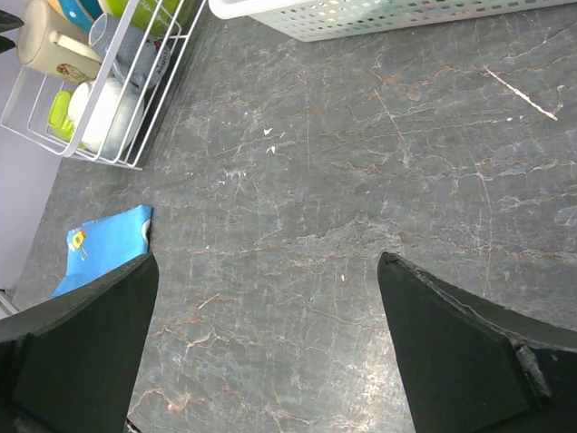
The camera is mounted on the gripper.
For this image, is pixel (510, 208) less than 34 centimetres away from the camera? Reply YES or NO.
YES
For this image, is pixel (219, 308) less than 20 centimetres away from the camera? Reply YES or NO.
NO
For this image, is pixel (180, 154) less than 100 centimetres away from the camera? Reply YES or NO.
YES
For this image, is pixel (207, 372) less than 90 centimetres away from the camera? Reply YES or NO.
YES
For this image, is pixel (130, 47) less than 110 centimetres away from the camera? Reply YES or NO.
YES
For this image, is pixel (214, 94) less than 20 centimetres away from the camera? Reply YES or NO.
NO
